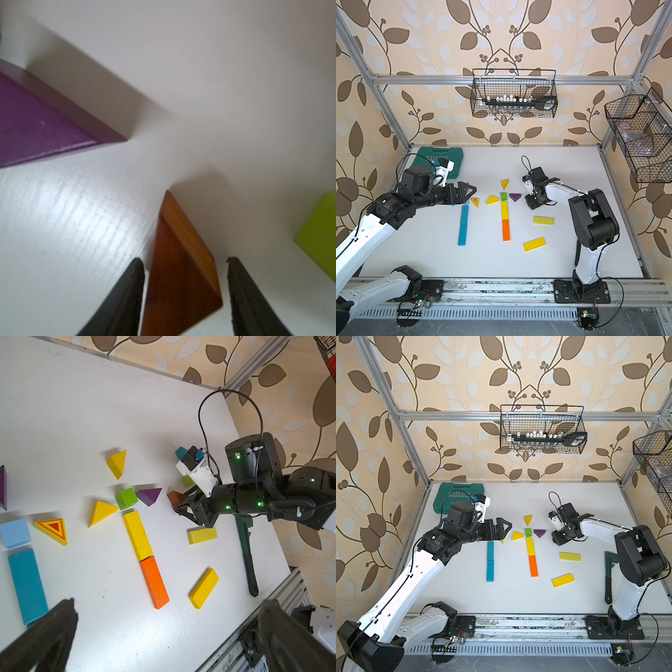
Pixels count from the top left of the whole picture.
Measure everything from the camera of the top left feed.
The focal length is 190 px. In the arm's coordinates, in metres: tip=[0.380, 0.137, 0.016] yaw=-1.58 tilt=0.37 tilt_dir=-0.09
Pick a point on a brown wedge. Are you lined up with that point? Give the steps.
Brown wedge: at (180, 275)
Going straight down, the gripper lands at: (184, 270)
Offset right in the picture ~ -0.002 m
Offset up in the picture ~ 0.011 m, ignoring height (the point only appears below the landing spot because of the viewpoint)
Picture right, in the arm's axes = (cos(yaw), sin(yaw)) = (cos(-1.58), sin(-1.58)) = (-0.009, -1.000)
Picture up, in the arm's axes = (-sin(yaw), cos(yaw)) = (1.000, -0.009)
Move = offset right * picture right + offset up * picture up = -0.002 * (-0.009, -1.000) + 0.011 * (1.000, -0.009) = (0.011, 0.002) m
New position = tip + move = (0.380, 0.137) + (0.011, 0.002) = (0.391, 0.139) m
Distance to move = sqrt(0.011**2 + 0.002**2) = 0.011 m
Lined up (within 0.02 m)? 0.011 < 0.02, so yes
